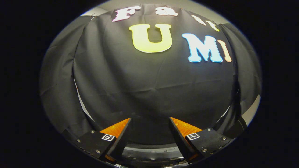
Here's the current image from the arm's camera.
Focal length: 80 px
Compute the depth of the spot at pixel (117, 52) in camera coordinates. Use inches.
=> 16.5 in, roughly.
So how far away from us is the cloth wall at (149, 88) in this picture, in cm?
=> Somewhere near 49.2 cm.
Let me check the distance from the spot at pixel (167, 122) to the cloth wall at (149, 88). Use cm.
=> Straight line: 35.0 cm.
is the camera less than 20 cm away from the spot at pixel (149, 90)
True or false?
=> false
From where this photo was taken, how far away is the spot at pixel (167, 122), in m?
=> It's about 0.549 m away.
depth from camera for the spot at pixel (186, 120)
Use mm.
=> Estimated at 557 mm.
